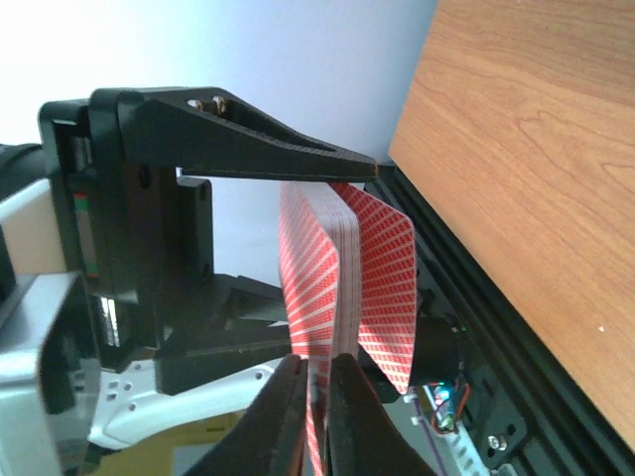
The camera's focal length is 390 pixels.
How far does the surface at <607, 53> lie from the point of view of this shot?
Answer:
Around 24.1cm
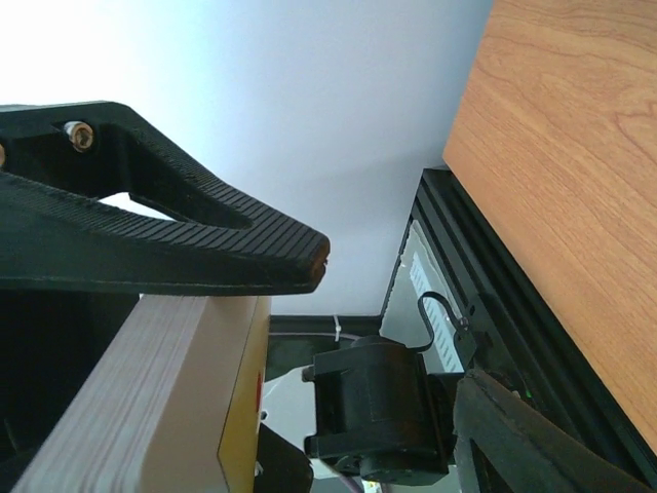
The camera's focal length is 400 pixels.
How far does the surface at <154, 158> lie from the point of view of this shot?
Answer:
Around 9.2cm
